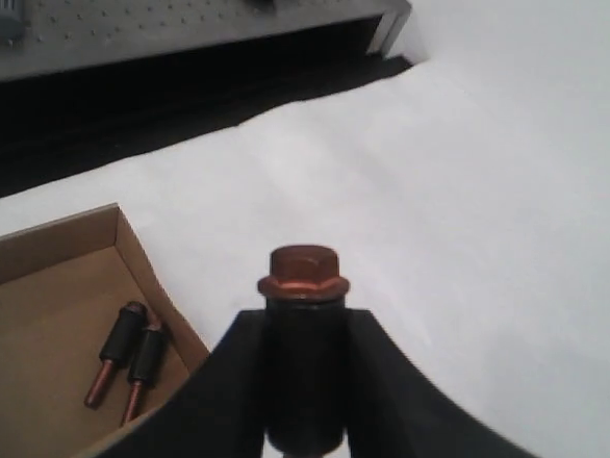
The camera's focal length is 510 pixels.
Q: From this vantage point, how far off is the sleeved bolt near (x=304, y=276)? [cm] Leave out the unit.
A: 10.5
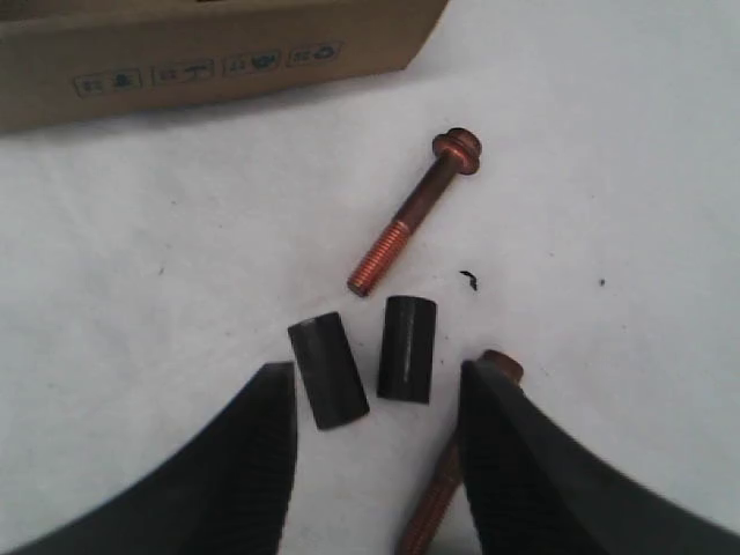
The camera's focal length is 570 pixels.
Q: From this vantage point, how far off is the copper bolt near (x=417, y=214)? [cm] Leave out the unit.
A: 20.5
